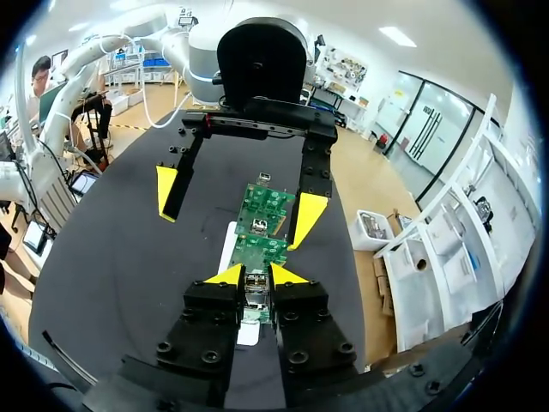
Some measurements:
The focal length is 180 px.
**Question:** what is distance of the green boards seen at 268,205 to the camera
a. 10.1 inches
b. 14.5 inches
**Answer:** a

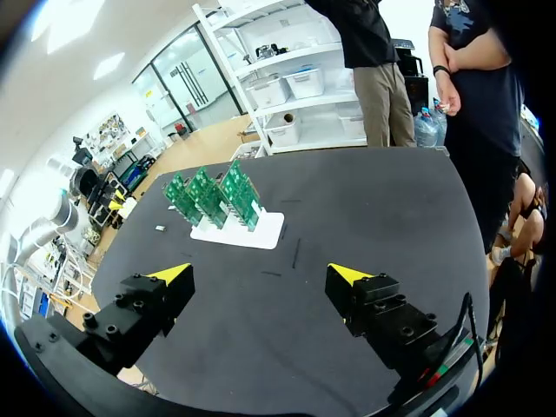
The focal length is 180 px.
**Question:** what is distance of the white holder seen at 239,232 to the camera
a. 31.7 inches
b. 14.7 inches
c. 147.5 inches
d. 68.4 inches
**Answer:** b

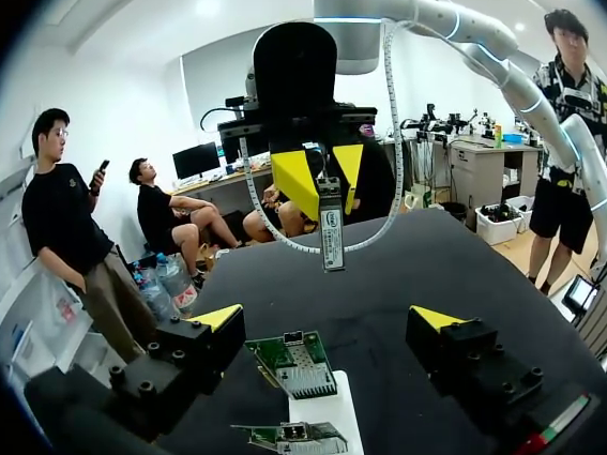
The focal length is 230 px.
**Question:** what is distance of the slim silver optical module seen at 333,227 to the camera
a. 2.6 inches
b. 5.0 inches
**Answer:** b

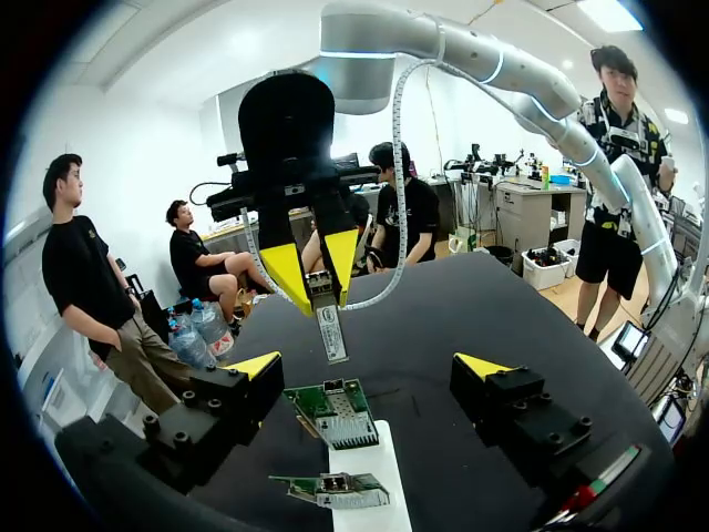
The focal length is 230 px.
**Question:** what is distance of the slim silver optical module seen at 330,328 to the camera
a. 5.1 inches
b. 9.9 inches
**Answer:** a

